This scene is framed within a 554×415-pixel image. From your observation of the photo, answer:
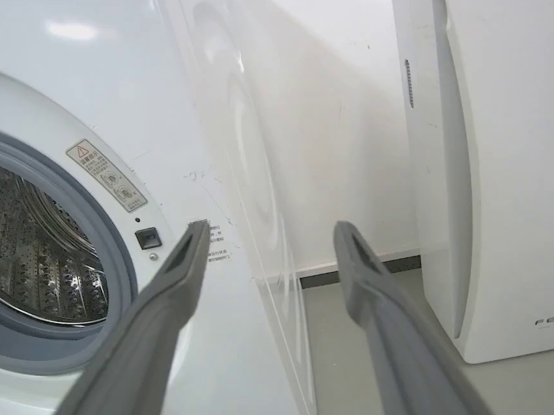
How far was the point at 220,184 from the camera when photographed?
278 millimetres

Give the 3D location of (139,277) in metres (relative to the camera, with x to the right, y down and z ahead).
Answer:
(-0.154, 0.078, 0.342)

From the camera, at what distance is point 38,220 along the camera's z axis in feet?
2.340

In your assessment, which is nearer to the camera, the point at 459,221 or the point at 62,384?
the point at 62,384

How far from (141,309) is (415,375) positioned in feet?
0.205

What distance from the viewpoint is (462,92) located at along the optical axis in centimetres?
40.8

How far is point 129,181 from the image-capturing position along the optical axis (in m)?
0.298

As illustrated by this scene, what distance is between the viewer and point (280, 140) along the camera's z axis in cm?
78.6

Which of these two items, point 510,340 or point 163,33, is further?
point 510,340

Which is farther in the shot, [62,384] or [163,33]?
[62,384]

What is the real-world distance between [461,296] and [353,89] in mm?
493

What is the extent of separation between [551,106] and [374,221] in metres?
0.500

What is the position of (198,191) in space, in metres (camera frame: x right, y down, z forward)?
(-0.071, -0.014, 0.280)

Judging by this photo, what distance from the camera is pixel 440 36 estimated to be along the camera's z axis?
0.404 meters

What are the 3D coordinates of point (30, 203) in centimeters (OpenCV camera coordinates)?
(-57.8, -0.8, 70.6)

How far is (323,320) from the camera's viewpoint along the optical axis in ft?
2.684

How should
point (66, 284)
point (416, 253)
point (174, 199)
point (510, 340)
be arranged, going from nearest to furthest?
1. point (174, 199)
2. point (510, 340)
3. point (66, 284)
4. point (416, 253)

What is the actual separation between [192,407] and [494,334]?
527 mm

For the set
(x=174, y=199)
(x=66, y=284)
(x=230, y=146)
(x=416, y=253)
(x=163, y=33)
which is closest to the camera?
(x=163, y=33)

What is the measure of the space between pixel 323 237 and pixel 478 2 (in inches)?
24.53

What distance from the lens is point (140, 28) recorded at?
0.764 ft

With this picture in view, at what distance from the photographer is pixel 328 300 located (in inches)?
34.98

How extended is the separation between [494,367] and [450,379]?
71.0 centimetres
